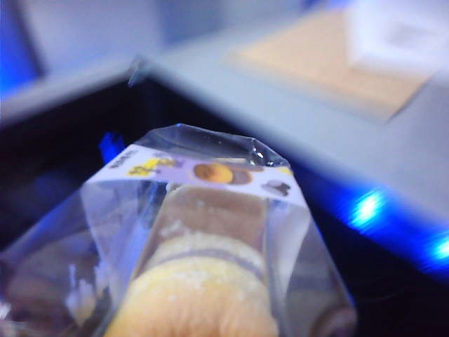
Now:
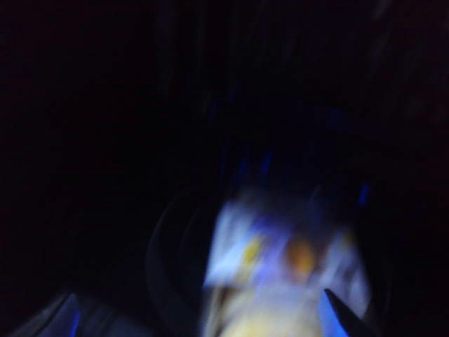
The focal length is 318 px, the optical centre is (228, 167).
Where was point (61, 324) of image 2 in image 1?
on the gripper
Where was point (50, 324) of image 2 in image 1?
on the gripper
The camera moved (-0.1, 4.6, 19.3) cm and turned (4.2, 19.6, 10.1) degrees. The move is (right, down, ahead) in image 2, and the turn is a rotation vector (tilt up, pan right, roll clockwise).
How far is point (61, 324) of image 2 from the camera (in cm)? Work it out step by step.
Match in image 1: it moves with the camera, so can't triangulate
Depth by eye: about 8.0 cm
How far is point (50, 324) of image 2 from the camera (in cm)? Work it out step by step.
Match in image 1: it moves with the camera, so can't triangulate
Depth by eye: about 7.9 cm
